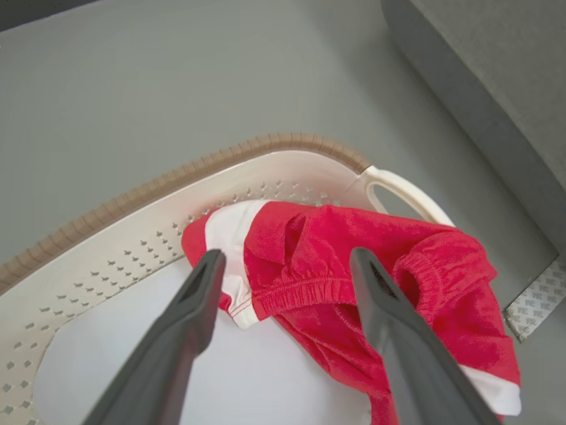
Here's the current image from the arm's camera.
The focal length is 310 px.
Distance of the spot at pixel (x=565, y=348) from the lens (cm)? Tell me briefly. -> From the lens, the spot at pixel (x=565, y=348) is about 35.7 centimetres away.
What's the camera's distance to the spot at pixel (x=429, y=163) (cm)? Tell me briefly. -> The spot at pixel (x=429, y=163) appears at a camera distance of 41.7 centimetres.
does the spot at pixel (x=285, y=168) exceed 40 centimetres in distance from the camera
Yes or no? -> No.
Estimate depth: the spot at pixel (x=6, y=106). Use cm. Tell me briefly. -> The estimated depth of the spot at pixel (x=6, y=106) from the camera is 35.9 centimetres.
